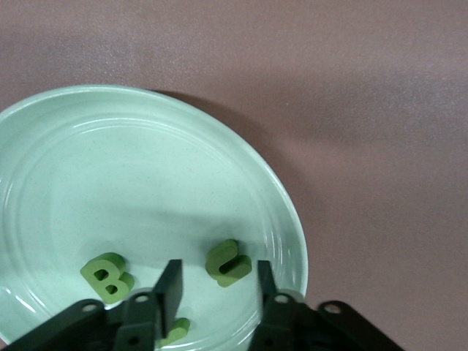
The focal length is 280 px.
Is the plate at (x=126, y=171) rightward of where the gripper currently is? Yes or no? No
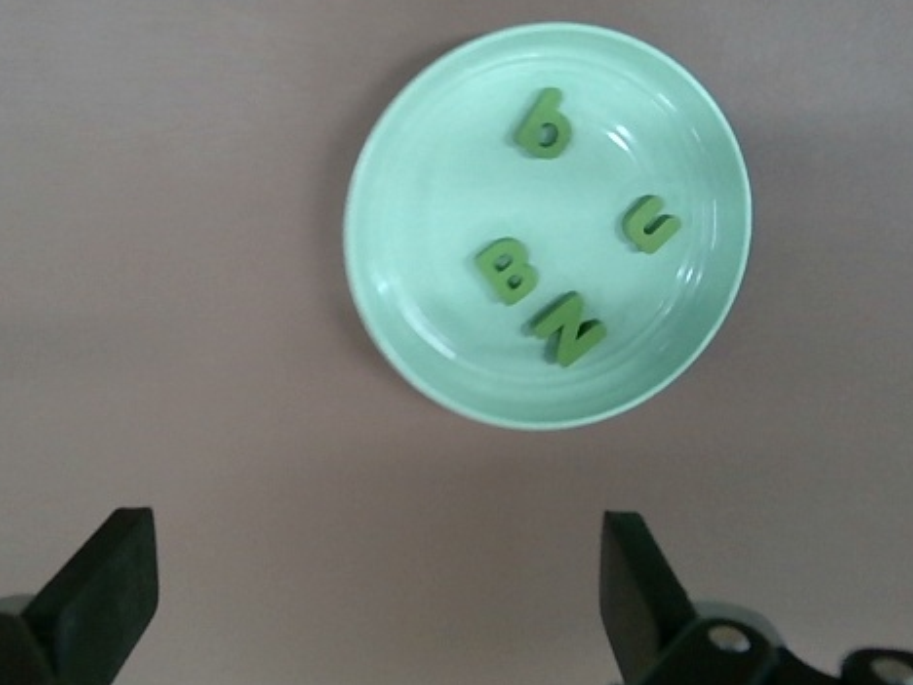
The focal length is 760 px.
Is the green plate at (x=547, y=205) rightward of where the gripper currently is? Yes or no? Yes
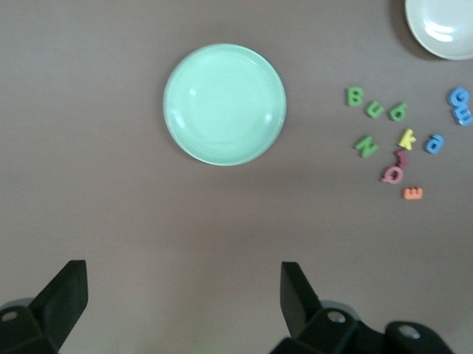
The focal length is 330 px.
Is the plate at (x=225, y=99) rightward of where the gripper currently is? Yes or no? Yes
